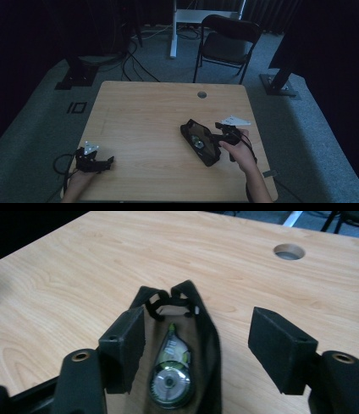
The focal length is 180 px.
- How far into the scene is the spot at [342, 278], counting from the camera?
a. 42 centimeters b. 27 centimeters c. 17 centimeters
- b. 27 centimeters
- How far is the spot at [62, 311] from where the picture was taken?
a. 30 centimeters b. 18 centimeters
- a. 30 centimeters
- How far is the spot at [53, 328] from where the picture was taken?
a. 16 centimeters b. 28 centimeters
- b. 28 centimeters
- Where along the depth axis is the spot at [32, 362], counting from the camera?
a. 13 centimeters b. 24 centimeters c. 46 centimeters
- b. 24 centimeters
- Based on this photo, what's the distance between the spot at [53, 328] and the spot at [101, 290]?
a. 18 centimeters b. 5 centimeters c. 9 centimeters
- c. 9 centimeters
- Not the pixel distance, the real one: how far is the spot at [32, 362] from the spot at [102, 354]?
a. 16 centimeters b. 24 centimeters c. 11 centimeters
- b. 24 centimeters
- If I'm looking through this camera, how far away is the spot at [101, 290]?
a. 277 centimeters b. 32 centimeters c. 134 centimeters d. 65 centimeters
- b. 32 centimeters
